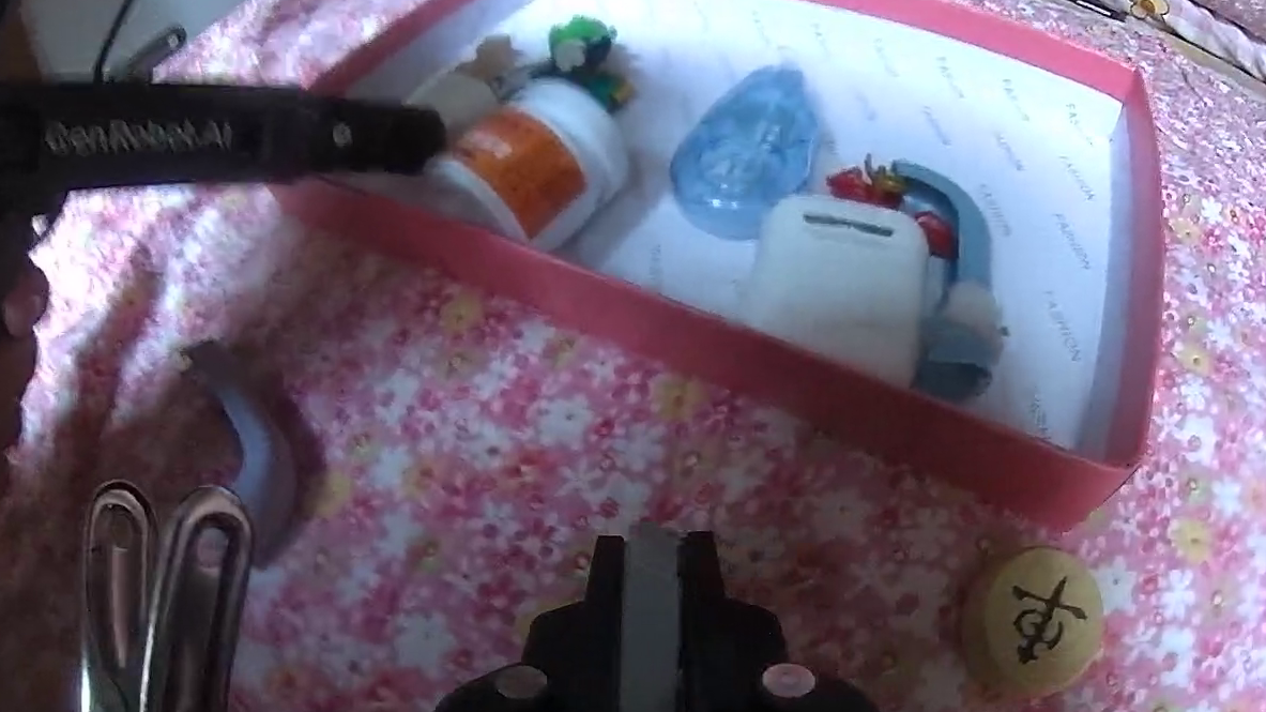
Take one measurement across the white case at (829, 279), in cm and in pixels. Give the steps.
Real span ≈ 4.0 cm
Opposite edges: (756, 260), (923, 304)
Apparent span = √((923 − 756)² + (304 − 260)²) = 173 px
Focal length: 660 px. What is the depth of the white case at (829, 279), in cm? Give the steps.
Depth = focal length × real span / apparent span = 660 × 4.0 / 173 = 15.3 cm
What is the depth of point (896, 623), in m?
0.12
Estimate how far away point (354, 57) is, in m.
0.22
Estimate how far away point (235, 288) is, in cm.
19.8
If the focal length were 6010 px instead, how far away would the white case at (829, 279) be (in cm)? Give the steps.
Depth = focal length × real span / apparent span = 6010 × 4.0 / 173 = 139.0 cm
